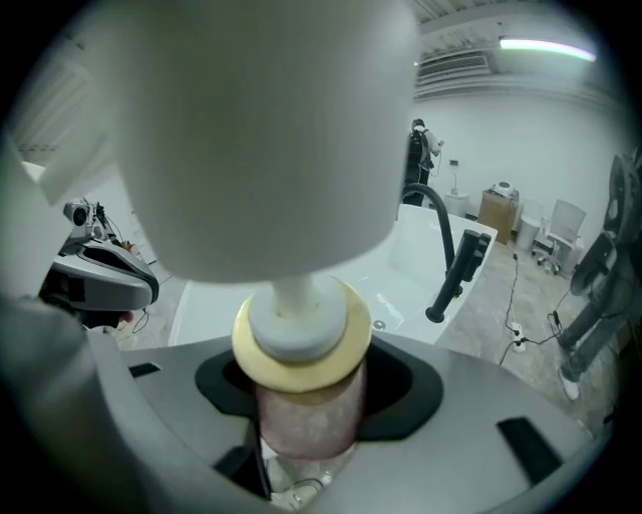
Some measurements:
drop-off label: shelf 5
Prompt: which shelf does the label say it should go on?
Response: Shelf 5

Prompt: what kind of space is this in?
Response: It's a large indoor room with white walls and bathroom fixtures set up in it.

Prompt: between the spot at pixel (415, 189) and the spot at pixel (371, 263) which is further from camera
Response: spot at pixel (371, 263)

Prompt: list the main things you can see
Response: A bathtub, a black faucet, a cardboard box, an office chair, cables on the floor, people in the background and part of the gripper.

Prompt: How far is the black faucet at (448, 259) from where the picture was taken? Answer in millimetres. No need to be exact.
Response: 304

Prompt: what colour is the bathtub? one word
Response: White

